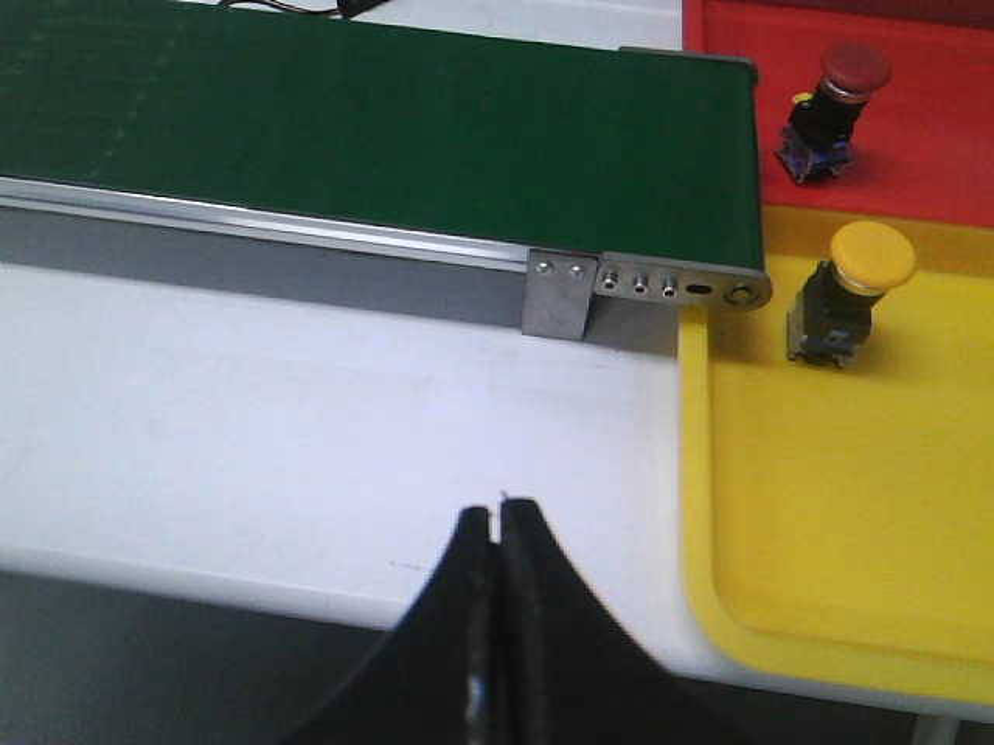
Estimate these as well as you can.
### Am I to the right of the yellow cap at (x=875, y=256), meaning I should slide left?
No.

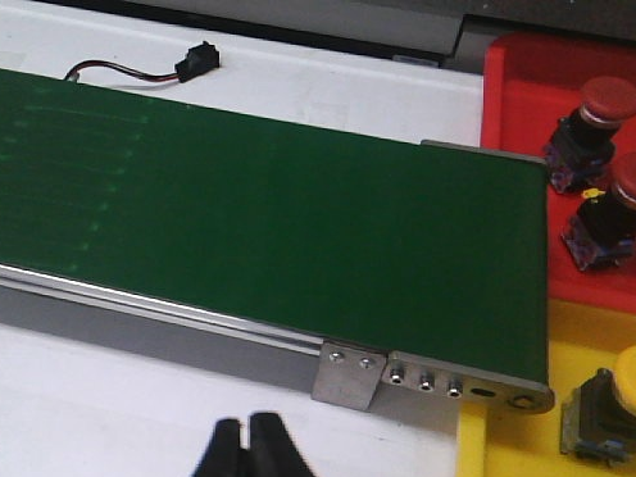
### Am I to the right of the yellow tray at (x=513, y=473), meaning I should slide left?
No.

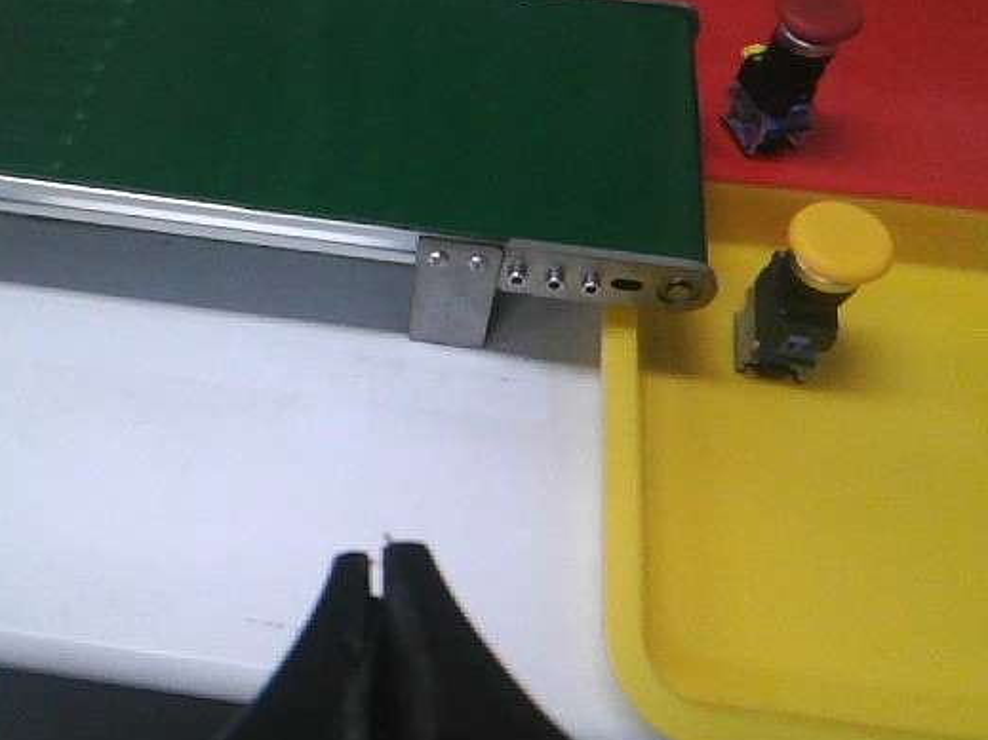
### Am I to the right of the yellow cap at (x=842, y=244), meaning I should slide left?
No.

